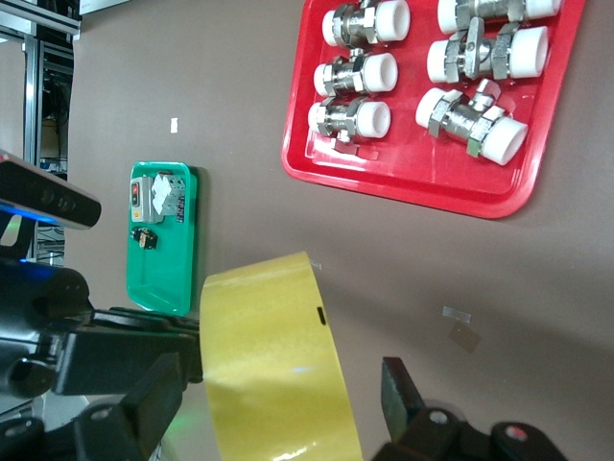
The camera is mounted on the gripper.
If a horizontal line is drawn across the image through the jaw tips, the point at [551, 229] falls above it.
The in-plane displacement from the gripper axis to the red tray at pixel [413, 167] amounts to 13.6 centimeters right and 10.3 centimeters up.
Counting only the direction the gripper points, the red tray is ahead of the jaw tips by 28.8 centimeters.
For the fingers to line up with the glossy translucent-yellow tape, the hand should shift 0.3 centimeters left.
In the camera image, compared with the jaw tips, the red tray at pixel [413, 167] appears higher.
